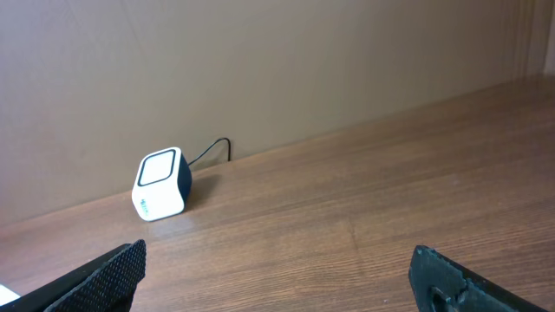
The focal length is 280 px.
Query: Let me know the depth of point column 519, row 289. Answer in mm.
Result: About 235 mm.
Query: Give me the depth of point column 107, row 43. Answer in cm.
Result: Roughly 54.7 cm.
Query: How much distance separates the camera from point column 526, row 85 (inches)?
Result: Close to 21.6 in.
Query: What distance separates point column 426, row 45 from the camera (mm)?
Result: 554 mm from the camera.
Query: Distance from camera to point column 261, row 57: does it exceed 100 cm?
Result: nope
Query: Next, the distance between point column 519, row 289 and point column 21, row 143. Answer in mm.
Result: I get 892 mm.
